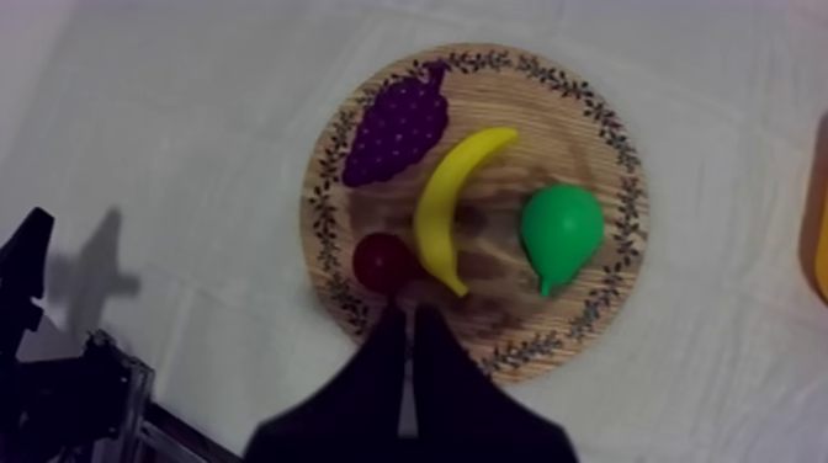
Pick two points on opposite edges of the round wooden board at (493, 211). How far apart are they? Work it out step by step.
Actual size ~ 30.8 cm
Edges: (312, 157), (642, 256)
Apparent size = sqrt((642 - 312)**2 + (256 - 157)**2) = 345 px
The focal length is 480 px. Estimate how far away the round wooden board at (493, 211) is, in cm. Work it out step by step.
Depth = focal length * actual size / apparent size = 480 * 30.8 / 345 = 42.9 cm
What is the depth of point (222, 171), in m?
0.450
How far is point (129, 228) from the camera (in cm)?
45.7
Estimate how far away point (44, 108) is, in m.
0.499
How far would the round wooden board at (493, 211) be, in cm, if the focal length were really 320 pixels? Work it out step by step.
Depth = focal length * actual size / apparent size = 320 * 30.8 / 345 = 28.6 cm
